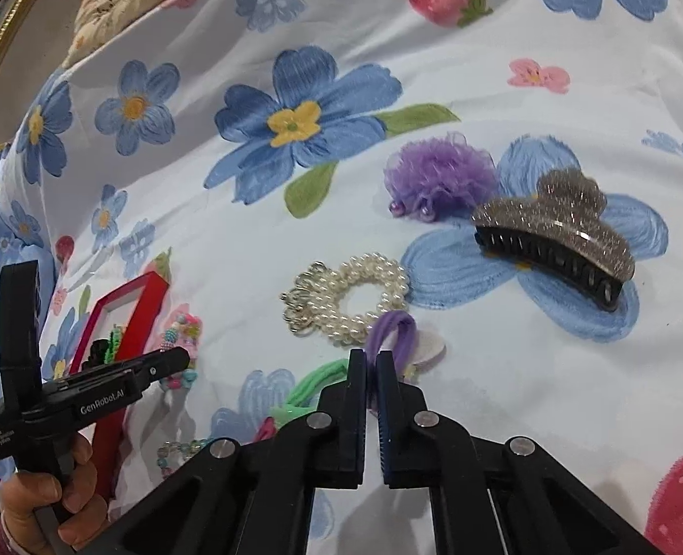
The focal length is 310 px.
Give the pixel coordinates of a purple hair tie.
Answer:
(394, 333)

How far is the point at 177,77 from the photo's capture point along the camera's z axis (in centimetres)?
36.8

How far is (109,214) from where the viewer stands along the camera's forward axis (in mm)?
476

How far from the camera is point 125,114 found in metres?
0.381

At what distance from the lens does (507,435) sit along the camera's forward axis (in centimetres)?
10.8

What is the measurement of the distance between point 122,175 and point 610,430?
2.269 ft

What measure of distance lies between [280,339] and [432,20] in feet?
1.406

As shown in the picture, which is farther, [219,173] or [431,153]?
[219,173]

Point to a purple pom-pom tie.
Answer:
(439, 174)

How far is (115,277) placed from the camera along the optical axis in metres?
0.439

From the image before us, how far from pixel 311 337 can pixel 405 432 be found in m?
0.117

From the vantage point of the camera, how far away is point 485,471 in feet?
0.199

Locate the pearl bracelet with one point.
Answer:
(348, 297)

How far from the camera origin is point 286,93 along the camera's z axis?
0.390 metres

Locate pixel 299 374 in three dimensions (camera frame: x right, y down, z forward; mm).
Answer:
(-25, 56, 176)

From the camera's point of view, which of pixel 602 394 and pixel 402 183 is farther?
pixel 402 183

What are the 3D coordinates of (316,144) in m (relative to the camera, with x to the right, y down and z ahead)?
(-0.030, -0.151, 0.333)

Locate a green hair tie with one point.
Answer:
(316, 385)

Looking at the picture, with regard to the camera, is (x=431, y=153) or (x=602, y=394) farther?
(x=431, y=153)

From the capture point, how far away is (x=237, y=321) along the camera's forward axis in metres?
0.228

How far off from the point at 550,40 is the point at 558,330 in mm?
382
